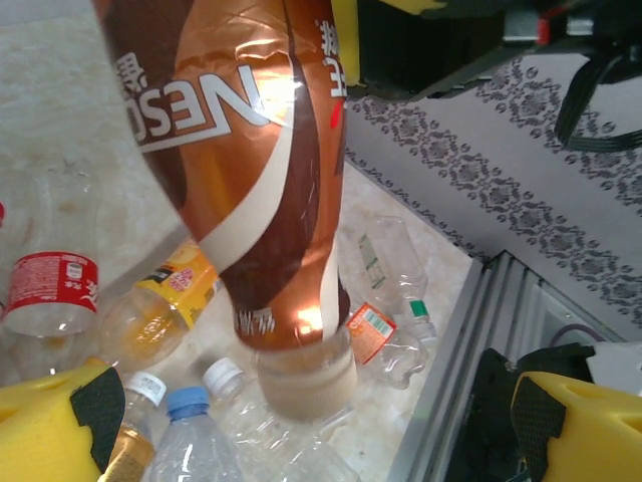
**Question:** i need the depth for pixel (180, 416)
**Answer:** I'd estimate 29.8 cm.

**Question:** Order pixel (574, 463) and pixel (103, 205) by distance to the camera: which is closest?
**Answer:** Pixel (574, 463) is nearer.

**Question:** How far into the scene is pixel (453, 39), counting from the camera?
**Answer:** I'd say 10.9 cm.

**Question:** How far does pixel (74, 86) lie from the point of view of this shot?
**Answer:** It's about 50.1 cm away.

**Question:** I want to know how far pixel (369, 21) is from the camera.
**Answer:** Somewhere near 13.1 cm.

